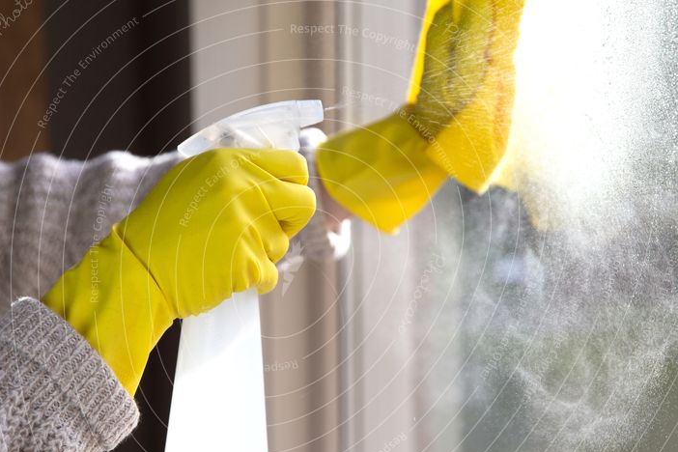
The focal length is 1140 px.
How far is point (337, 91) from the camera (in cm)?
73.3
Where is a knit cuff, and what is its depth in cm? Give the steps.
Position in the image: (63, 375)
Edges: (5, 315), (125, 437)
Apparent size = √((125 − 5)² + (437 − 315)²) = 171 px
Physical size ≈ 10.1 cm
Distance = focal length × physical size ÷ apparent size = 1140 × 10.1 ÷ 171 = 67.3 cm
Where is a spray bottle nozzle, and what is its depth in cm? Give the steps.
Position in the image: (258, 127)
Edges: (179, 147), (322, 112)
Apparent size = √((322 − 179)² + (147 − 112)²) = 147 px
Physical size ≈ 9.0 cm
Distance = focal length × physical size ÷ apparent size = 1140 × 9.0 ÷ 147 = 69.8 cm
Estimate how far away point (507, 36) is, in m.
0.728
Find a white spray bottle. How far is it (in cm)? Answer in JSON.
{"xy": [223, 375], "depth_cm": 69.9}
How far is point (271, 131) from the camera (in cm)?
69.4
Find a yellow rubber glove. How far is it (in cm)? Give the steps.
Position in the image: (184, 250)
Edges: (78, 331), (304, 159)
Apparent size = √((304 − 78)² + (331 − 159)²) = 284 px
Physical size ≈ 17.6 cm
Distance = focal length × physical size ÷ apparent size = 1140 × 17.6 ÷ 284 = 70.6 cm
